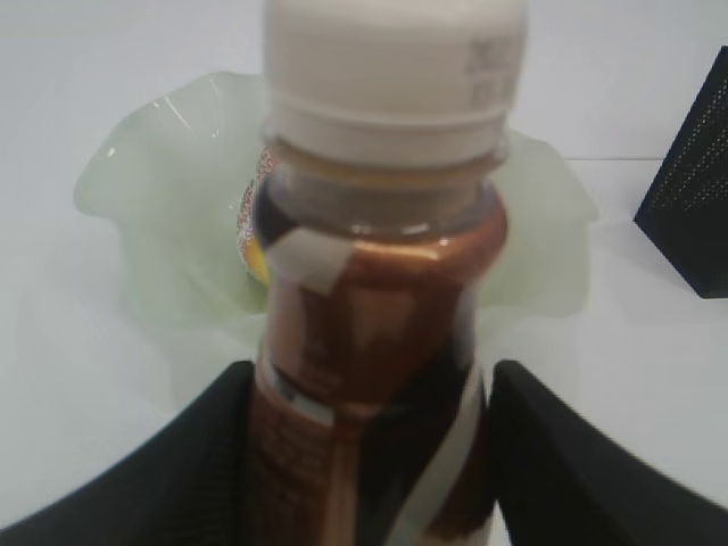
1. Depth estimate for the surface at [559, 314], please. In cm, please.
19.7
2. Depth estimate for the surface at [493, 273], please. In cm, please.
26.3
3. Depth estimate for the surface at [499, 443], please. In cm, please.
10.7
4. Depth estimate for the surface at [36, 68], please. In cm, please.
40.5
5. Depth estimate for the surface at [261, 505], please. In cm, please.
9.7
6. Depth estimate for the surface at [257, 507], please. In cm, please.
9.8
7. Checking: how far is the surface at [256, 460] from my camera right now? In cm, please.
9.9
